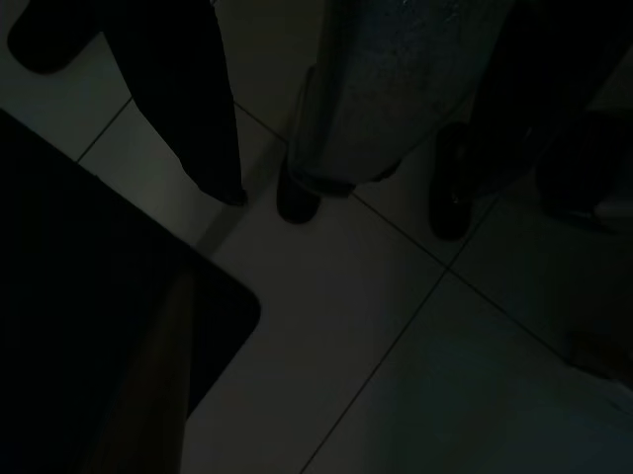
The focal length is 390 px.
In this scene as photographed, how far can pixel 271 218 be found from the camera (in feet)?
2.058

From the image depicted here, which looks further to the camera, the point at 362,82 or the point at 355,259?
the point at 355,259

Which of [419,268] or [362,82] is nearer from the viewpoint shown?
[362,82]

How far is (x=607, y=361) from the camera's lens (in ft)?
1.876

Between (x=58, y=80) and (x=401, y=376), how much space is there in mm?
727

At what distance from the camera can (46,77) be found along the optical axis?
605mm

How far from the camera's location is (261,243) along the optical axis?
626mm

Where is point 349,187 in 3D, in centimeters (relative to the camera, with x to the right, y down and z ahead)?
(2.4, -4.3, 29.0)

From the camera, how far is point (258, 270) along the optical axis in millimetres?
625

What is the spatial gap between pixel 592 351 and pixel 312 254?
469mm

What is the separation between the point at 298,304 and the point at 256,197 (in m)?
0.186

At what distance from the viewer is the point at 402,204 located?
64.6 centimetres

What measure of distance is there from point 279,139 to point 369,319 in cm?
32.7

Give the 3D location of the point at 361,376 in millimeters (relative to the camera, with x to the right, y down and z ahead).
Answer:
(72, 217, 643)

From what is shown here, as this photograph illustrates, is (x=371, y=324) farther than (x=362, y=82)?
Yes

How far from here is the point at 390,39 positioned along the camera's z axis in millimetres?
120

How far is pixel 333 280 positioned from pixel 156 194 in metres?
0.313

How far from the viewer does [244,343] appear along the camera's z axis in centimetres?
62.5

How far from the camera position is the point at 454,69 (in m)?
0.128

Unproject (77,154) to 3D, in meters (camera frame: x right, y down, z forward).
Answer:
(-0.375, -0.142, 0.603)

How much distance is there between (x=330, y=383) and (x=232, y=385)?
0.158m
